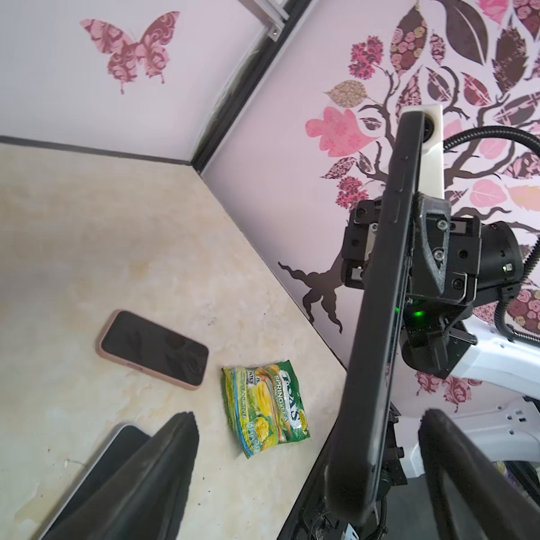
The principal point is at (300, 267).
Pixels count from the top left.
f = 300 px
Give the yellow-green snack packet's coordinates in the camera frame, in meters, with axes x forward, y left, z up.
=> 0.476, 0.067, -0.222
